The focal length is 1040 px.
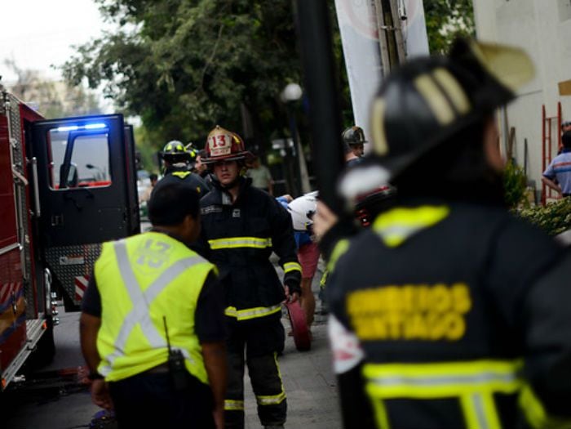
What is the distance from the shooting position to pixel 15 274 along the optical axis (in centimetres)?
868

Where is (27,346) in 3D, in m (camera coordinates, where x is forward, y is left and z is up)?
(9.07, 2.24, -1.14)

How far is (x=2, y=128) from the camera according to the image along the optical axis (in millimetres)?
8453

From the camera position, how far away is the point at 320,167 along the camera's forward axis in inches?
110

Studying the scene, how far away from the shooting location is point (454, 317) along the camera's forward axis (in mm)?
2240

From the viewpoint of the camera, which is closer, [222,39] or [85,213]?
[85,213]

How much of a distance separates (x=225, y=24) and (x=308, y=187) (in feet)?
24.2

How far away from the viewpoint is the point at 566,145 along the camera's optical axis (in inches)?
502

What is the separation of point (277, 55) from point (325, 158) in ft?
75.9

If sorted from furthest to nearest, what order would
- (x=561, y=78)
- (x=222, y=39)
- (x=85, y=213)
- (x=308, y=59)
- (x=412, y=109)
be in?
(x=222, y=39) > (x=561, y=78) > (x=85, y=213) > (x=308, y=59) > (x=412, y=109)

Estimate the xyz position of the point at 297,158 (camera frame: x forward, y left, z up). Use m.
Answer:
(22.72, -0.26, 1.21)

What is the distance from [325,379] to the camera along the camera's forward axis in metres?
8.84

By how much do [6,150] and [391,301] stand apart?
22.3 feet

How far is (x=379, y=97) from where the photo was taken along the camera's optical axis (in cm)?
237

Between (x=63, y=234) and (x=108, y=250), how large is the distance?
24.7ft

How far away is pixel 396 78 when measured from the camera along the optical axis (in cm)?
236

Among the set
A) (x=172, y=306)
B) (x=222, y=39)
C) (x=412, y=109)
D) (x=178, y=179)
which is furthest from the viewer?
(x=222, y=39)

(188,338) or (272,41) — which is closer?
(188,338)

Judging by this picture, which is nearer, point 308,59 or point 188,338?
point 308,59

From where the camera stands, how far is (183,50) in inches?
945

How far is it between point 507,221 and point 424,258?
7.9 inches

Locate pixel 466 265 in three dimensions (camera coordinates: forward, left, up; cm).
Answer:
(223, -39, -11)

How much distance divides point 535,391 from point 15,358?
680 centimetres
